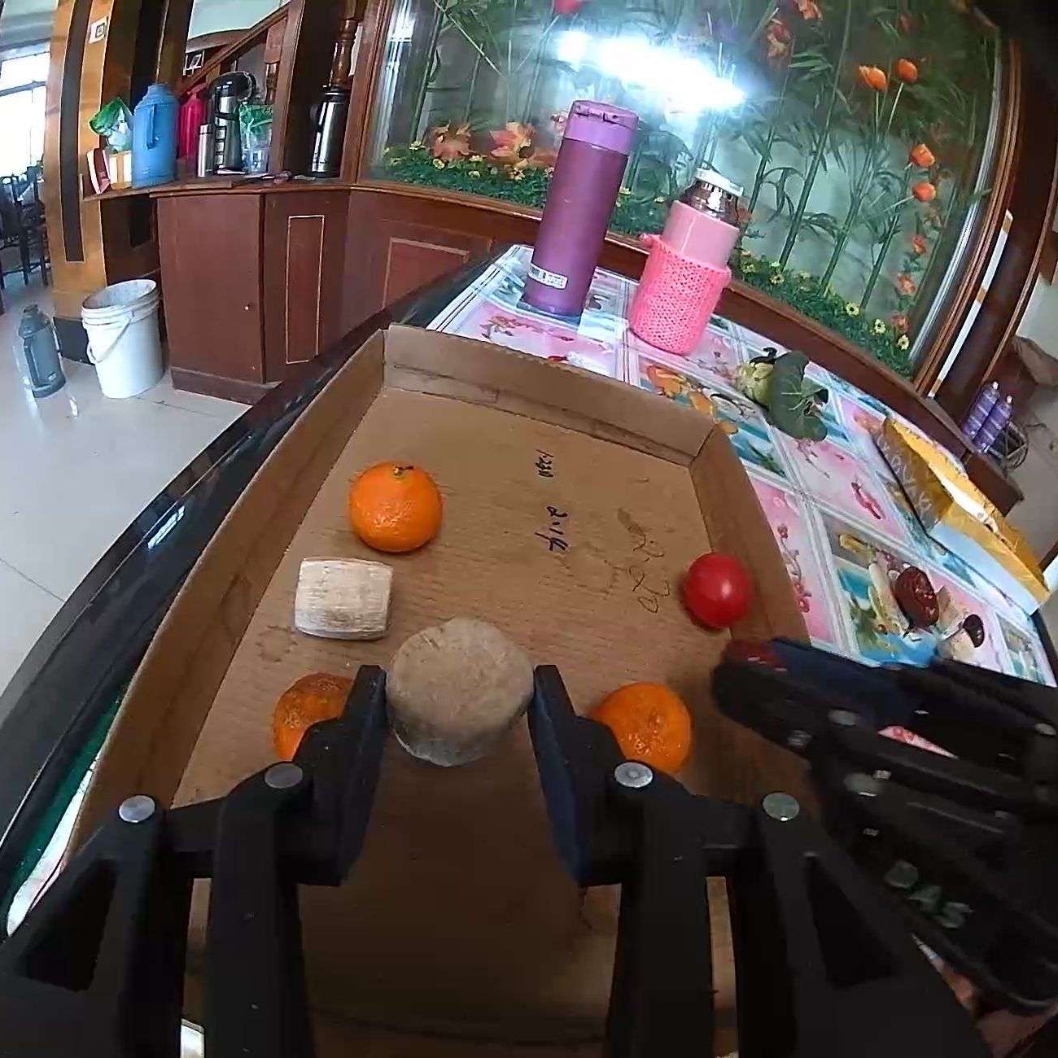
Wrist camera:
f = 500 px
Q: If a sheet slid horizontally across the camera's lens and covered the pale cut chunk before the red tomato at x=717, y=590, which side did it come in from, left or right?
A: Left
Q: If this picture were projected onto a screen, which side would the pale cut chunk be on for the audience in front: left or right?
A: Left
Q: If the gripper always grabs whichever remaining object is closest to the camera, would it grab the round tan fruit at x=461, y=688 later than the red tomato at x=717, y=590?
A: No
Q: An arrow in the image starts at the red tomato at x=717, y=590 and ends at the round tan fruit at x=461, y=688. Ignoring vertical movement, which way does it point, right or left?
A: Left
